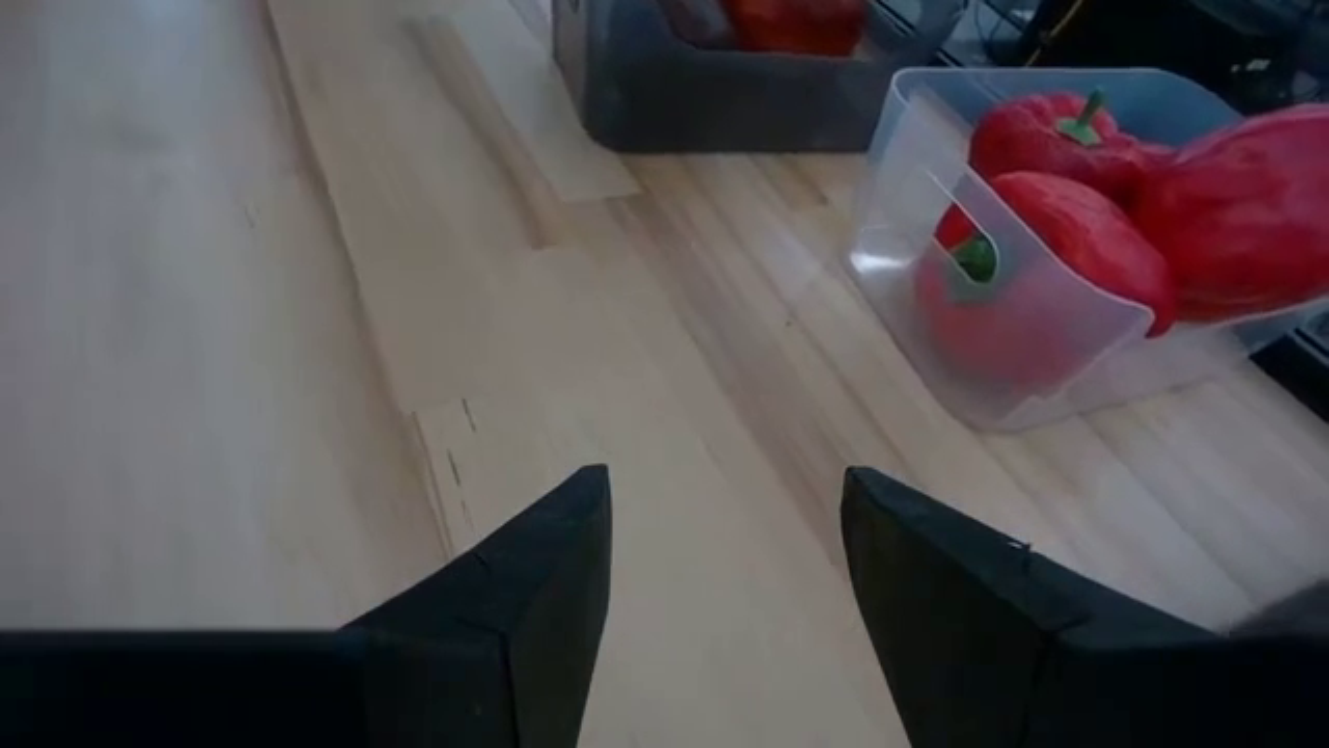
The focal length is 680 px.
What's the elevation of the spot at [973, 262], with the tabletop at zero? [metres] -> 0.056 m
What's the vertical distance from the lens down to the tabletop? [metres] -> 0.197 m
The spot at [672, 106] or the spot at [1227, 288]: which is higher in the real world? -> the spot at [1227, 288]
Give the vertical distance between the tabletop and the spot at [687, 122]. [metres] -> 0.018 m
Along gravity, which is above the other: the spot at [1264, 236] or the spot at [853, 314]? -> the spot at [1264, 236]
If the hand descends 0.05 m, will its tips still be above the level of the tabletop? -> yes
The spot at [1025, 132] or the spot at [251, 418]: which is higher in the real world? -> the spot at [1025, 132]
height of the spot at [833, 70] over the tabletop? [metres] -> 0.047 m
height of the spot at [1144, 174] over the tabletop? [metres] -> 0.076 m
